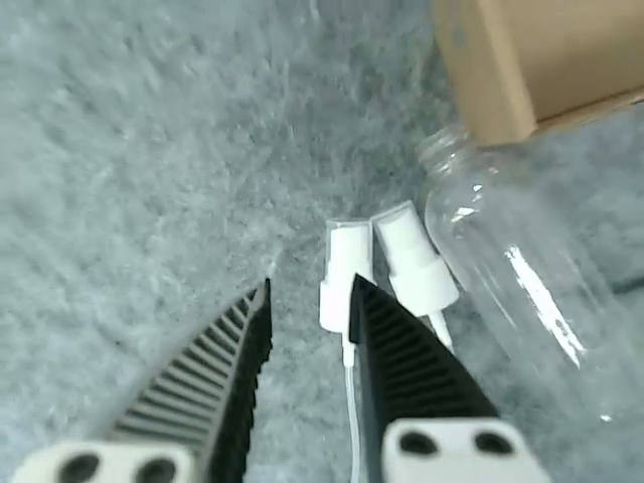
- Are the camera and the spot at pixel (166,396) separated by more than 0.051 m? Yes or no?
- yes
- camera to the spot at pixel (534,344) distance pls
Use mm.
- 180 mm
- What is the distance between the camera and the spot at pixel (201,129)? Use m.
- 0.17 m
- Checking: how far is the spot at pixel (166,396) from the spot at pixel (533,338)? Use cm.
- 15 cm
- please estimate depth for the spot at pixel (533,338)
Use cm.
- 18 cm
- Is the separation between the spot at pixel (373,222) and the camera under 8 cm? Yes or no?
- no
